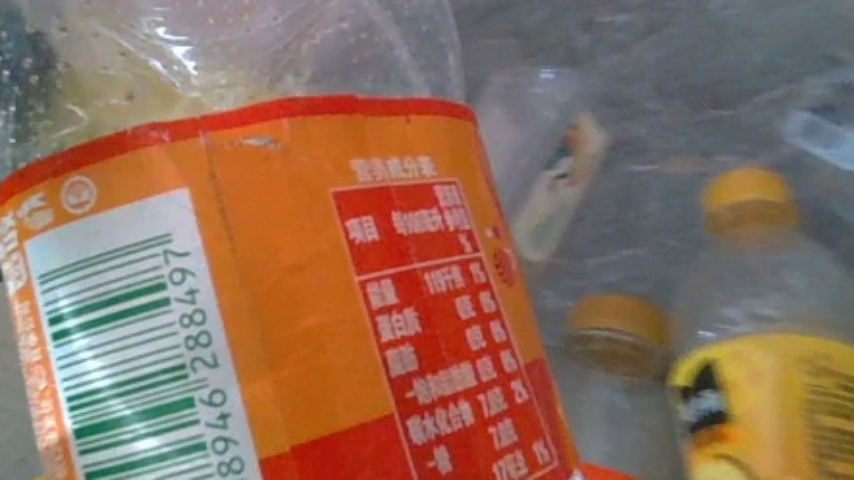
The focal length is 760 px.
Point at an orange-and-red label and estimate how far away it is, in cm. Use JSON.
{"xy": [288, 378], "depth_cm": 6.0}
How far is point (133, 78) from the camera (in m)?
0.066
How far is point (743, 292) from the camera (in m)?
0.243
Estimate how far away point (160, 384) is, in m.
0.060
